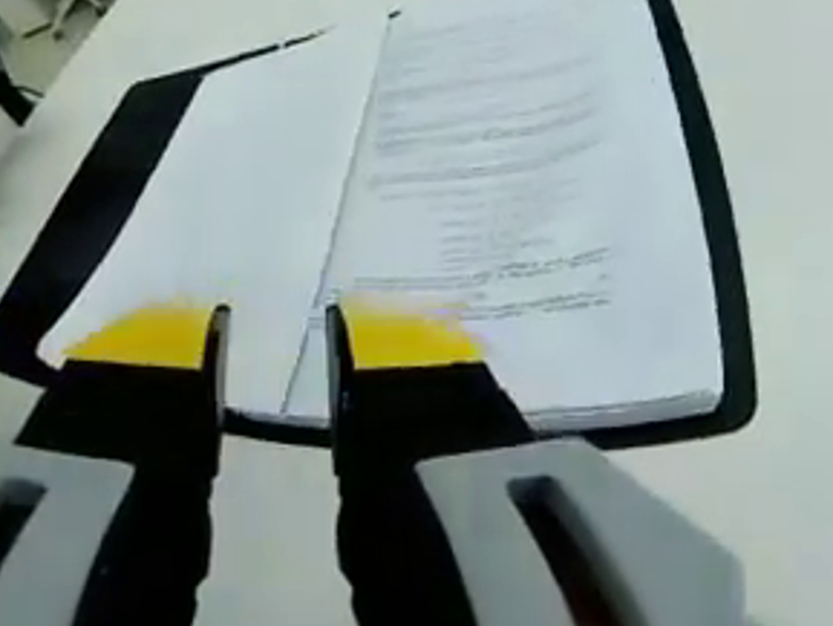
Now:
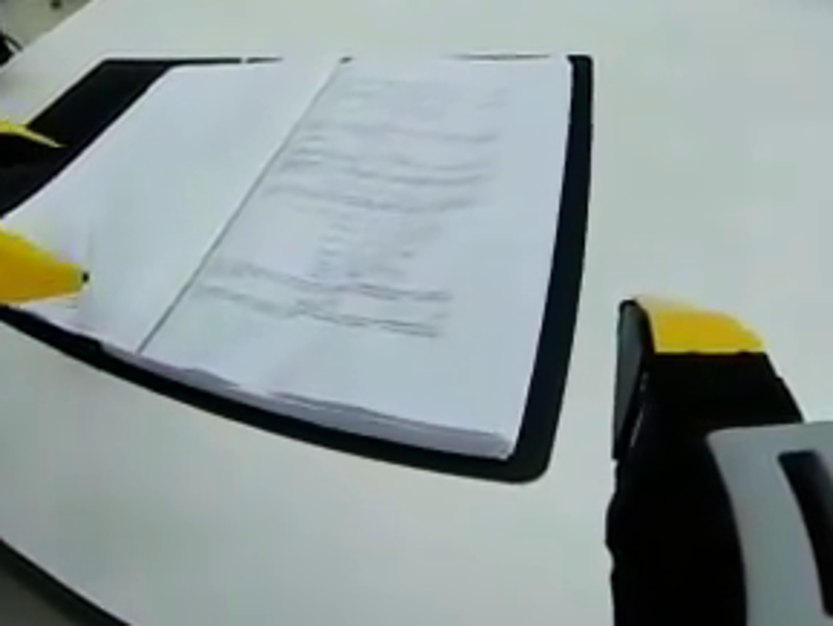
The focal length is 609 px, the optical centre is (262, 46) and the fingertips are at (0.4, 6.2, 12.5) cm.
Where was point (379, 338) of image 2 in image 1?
[544, 323]
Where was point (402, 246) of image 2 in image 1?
[535, 211]
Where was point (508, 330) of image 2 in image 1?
[678, 271]
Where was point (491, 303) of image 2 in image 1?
[653, 247]
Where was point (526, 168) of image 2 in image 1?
[630, 86]
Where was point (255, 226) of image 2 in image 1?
[365, 232]
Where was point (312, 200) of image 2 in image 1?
[417, 184]
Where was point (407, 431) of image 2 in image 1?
[606, 415]
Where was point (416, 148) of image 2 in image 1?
[507, 95]
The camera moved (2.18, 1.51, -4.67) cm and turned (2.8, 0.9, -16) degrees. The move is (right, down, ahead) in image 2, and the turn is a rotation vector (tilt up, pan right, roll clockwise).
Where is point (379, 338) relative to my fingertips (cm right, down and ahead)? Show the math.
In image 1: (544, 323)
Lens distortion: too large to triangulate
Estimated depth ~ 24.8 cm
Right of the camera ~ 5.2 cm
Down from the camera ~ 13.2 cm
Offset = (right, down, depth) - fingertips = (5.2, 13.2, 24.8) - (0.4, 6.2, 12.5) = (4.8, 7.0, 12.3) cm
Is that point where the fingertips would close? no
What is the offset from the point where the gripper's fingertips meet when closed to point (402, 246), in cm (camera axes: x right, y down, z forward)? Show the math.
In image 1: (535, 211)
Lens distortion: too large to triangulate
Estimated depth ~ 29.8 cm
Right of the camera ~ 7.2 cm
Down from the camera ~ 10.4 cm
Offset = (right, down, depth) - fingertips = (7.2, 10.4, 29.8) - (0.4, 6.2, 12.5) = (6.8, 4.2, 17.3) cm
Is that point where the fingertips would close? no
